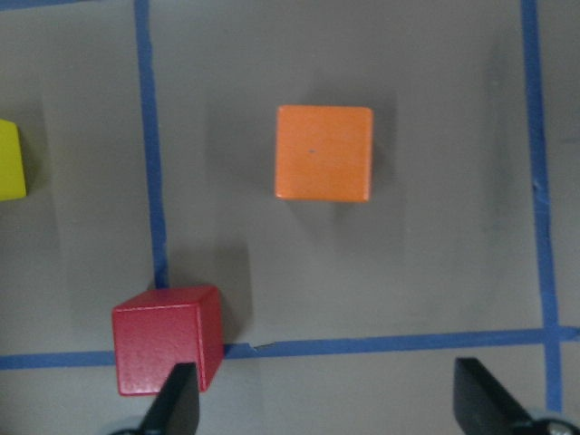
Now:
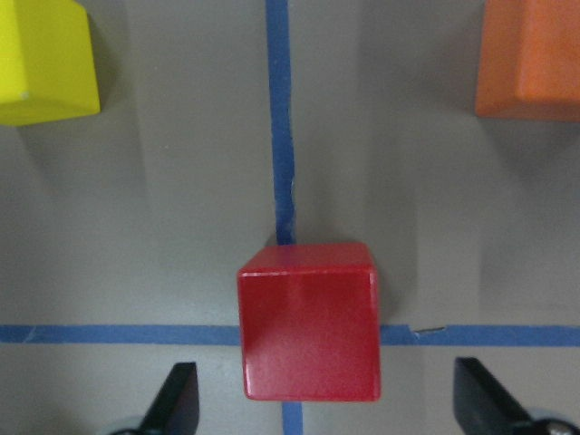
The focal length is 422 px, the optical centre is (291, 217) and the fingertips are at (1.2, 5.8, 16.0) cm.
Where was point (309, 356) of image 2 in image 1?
[161, 364]
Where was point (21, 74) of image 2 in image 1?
out of view
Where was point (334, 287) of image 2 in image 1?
[176, 317]
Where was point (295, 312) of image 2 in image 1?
[151, 335]
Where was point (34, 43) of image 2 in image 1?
out of view
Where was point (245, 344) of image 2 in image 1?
[118, 358]
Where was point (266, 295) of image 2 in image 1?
[131, 324]
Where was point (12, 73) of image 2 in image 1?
out of view
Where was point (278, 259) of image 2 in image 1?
[145, 299]
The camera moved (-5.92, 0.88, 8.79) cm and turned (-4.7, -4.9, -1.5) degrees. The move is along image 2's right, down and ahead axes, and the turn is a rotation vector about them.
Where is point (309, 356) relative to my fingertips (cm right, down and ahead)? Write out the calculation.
In image 1: (161, 364)
Lens distortion: small
Corrected for the turn = (161, 364) rotated by (4.7, 4.9, 1.5) degrees = (199, 321)
Parallax in x = 199 − 309 = -110 px
Pixels from centre = 199 − 291 = -92 px
Depth = (focal length × move right − pixels from centre × move ahead) ÷ parallax = (422 × (-5.92) − (-92) × 8.79) ÷ (-110) = (-2498.24 − (-808.68)) ÷ (-110) = -1689.56 ÷ (-110) = 15.4 cm
Right of the camera = (x − centre x) × depth ÷ focal length = (309 − 291) × 15.4 ÷ 422 = 0.7 cm
Down from the camera = (y − centre y) × depth ÷ focal length = (356 − 217) × 15.4 ÷ 422 = 5.1 cm
From the fingertips = (right, down, depth) − fingertips = (0.7, 5.1, 15.4) − (1.2, 5.8, 16.0) = (-0.5, -0.7, -0.6) cm
Between the fingers? yes
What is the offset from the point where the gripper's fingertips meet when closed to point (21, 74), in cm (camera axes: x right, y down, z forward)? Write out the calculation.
In image 1: out of view, so can't triangulate
Estimated depth ≈ 15.1 cm
Right of the camera = (x − centre x) × depth ÷ focal length = (21 − 291) × 15.1 ÷ 422 = -9.7 cm
Down from the camera = (y − centre y) × depth ÷ focal length = (74 − 217) × 15.1 ÷ 422 = -5.1 cm
From the fingertips = (right, down, depth) − fingertips = (-9.7, -5.1, 15.1) − (1.2, 5.8, 16.0) = (-10.9, -10.9, -0.9) cm
Between the fingers? no
